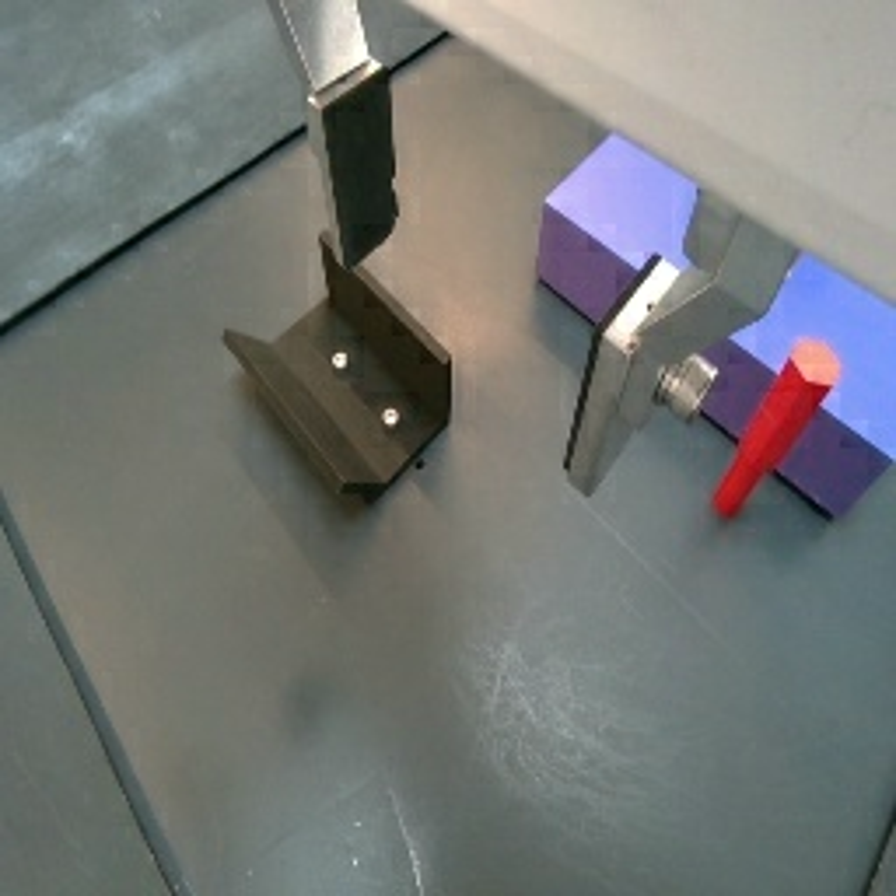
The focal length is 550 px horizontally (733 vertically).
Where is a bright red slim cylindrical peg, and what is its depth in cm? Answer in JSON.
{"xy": [810, 372], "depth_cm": 24.7}
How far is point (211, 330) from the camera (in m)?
0.394
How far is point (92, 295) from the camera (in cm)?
40.9
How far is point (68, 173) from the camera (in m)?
0.413
